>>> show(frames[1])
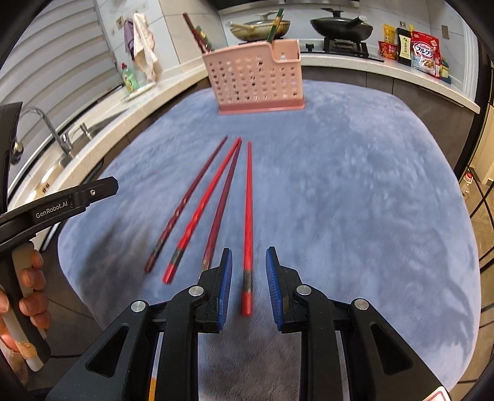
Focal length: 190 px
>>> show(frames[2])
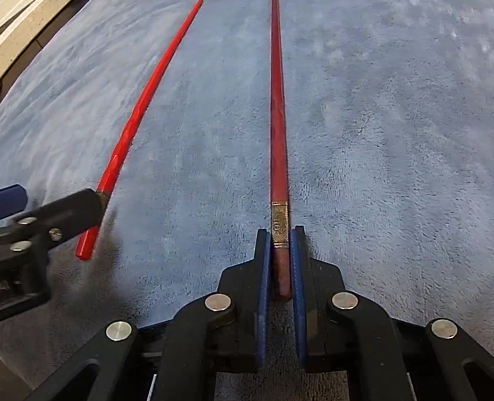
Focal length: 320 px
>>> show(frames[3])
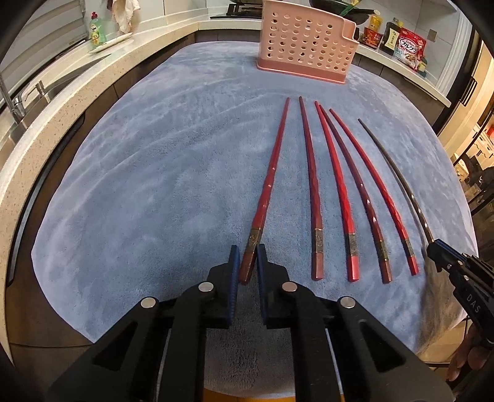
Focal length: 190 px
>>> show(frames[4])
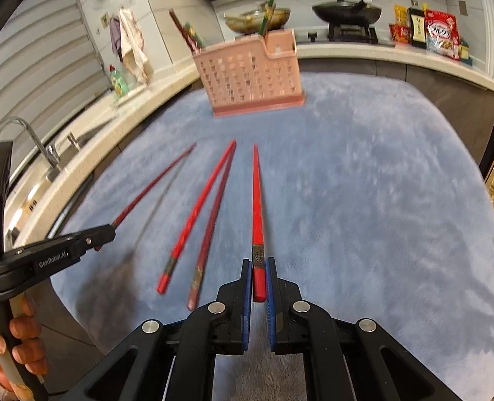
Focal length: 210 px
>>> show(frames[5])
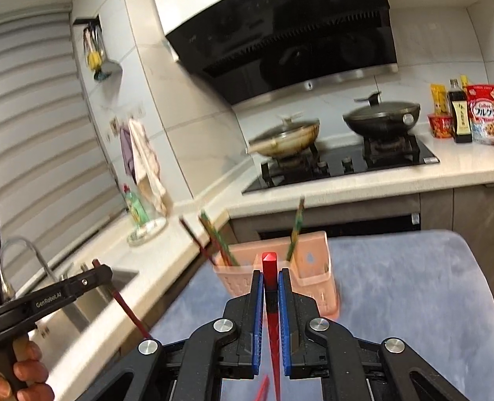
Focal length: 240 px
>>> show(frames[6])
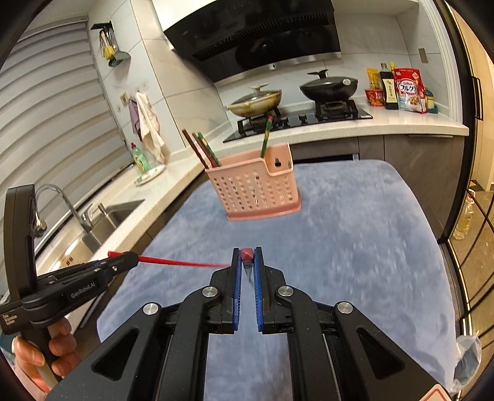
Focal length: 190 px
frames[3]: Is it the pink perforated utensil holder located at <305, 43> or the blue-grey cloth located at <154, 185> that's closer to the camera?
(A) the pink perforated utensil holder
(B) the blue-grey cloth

B

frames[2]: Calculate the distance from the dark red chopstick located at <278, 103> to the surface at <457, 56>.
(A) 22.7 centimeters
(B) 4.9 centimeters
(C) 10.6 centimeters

C

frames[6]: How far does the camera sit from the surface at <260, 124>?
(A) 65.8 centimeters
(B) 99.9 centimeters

B

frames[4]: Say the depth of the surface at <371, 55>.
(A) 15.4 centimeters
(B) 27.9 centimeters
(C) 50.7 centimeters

C

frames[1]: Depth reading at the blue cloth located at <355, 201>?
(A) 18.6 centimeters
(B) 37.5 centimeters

A

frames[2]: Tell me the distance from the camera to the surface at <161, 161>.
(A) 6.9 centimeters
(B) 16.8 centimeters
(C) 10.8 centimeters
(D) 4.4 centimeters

B

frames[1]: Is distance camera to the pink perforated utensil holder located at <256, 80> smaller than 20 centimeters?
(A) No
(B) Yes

A

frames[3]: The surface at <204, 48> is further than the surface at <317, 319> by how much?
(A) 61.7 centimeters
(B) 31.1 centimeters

B

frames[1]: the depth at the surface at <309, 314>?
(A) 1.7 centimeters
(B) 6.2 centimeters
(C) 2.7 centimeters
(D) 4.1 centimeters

B

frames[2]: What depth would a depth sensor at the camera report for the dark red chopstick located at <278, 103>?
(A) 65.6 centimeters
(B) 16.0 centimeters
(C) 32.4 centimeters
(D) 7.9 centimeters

B

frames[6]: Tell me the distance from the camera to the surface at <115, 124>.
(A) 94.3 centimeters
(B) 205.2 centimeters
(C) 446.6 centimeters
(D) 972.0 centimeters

A

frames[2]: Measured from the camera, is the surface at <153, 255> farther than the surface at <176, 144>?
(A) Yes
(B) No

B

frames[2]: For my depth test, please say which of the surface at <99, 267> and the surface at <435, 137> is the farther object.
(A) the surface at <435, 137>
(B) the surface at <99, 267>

B

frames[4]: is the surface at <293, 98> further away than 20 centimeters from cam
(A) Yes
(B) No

A

